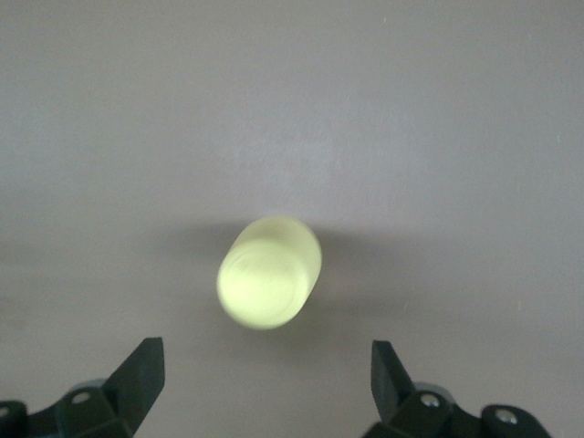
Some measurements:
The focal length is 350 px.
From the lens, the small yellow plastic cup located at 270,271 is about 8.5 in away.
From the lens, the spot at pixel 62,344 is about 12.4 in away.
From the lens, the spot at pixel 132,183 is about 11.8 in away.
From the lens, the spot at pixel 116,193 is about 11.9 in away.
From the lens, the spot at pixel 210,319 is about 12.0 in away.
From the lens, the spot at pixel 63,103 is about 11.7 in away.
